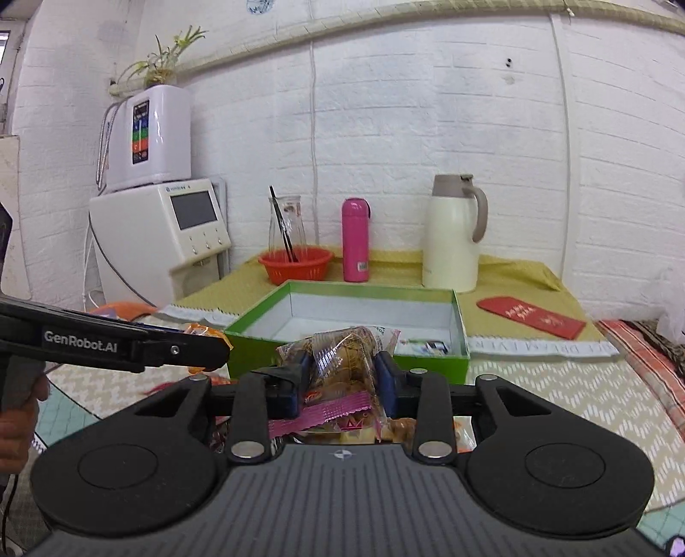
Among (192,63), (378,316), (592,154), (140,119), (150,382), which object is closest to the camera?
(150,382)

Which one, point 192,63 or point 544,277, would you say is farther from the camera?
point 192,63

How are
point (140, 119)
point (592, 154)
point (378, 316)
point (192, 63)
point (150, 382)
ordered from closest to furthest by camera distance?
point (150, 382) → point (378, 316) → point (592, 154) → point (140, 119) → point (192, 63)

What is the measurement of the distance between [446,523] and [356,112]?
33.54 inches

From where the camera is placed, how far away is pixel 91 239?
2.849ft

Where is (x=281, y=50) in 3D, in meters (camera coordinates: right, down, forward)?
(-0.182, -0.662, 0.742)

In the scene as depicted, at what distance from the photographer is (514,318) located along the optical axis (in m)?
0.527

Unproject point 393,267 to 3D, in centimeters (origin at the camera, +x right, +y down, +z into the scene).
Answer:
(12.8, -2.9, 82.6)

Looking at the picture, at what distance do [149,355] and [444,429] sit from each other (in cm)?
11.4

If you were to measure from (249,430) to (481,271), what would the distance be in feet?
2.539

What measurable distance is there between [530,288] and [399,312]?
40.1 centimetres

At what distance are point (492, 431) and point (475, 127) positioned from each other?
2.599 ft

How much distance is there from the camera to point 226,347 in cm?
15.1

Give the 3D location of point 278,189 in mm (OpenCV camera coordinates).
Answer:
(-183, -251, 867)

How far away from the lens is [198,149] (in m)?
0.902

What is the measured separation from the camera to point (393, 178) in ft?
2.541

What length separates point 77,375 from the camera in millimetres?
344

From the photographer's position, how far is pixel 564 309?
1.806 ft

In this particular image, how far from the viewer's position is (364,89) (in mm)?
725

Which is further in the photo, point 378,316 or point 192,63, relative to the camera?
point 192,63

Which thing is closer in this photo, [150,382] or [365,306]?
[150,382]

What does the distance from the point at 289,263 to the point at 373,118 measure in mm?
425

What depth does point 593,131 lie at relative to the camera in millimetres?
572
